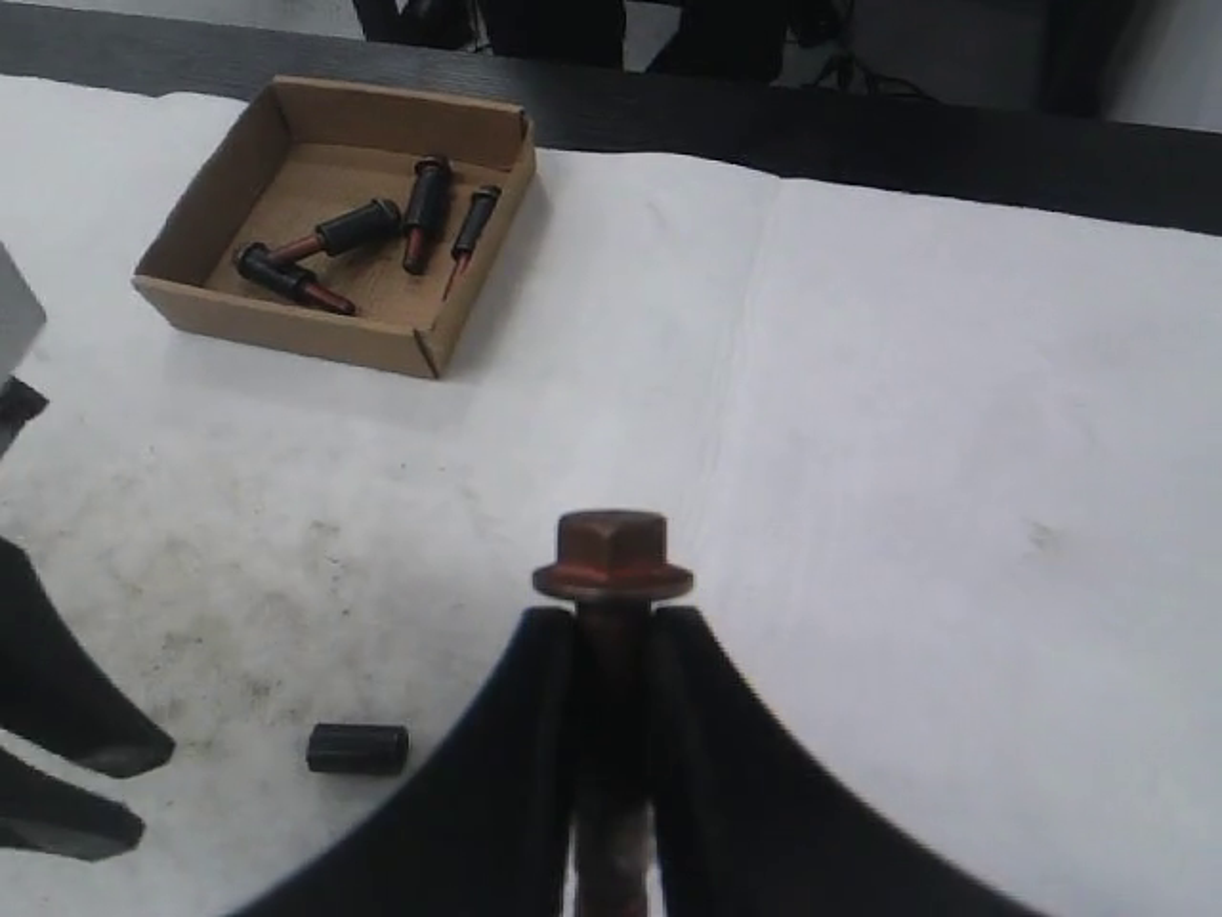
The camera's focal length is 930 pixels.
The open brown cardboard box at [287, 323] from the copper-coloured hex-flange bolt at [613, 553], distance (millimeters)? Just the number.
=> 373
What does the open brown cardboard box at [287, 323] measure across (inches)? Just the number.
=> 6.6
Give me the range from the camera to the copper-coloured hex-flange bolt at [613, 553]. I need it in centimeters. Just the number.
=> 11.3
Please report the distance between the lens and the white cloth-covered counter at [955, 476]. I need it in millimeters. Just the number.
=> 404
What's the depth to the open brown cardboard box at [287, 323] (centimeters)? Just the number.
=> 44.7
